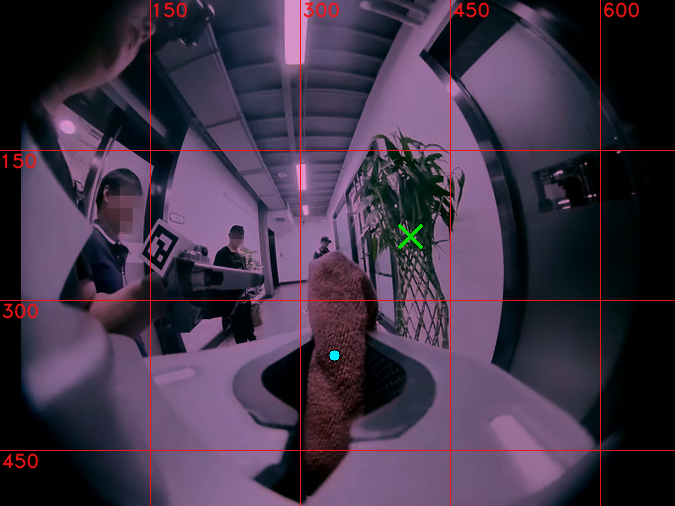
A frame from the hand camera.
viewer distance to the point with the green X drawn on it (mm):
691
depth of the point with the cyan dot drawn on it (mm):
68
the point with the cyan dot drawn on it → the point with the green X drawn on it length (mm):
730
